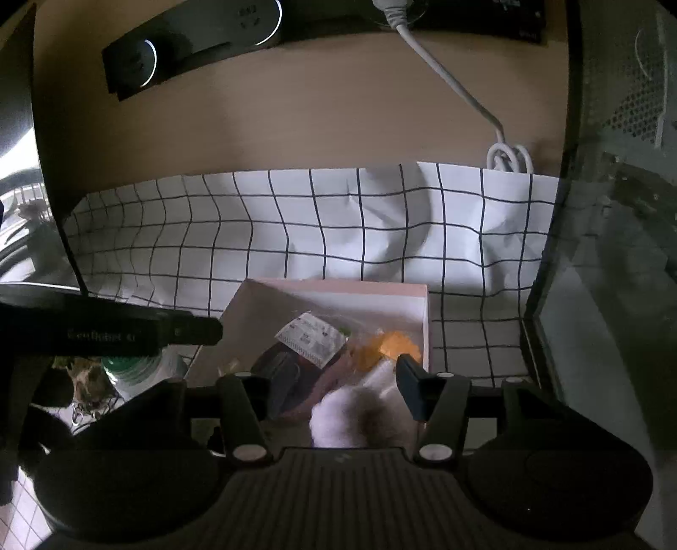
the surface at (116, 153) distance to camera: 13.5 inches.
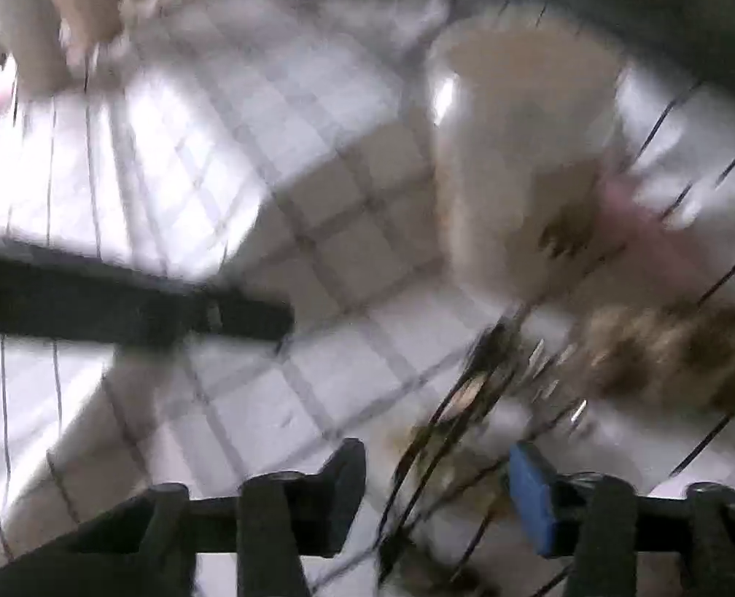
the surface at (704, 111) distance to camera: 9.8 inches.
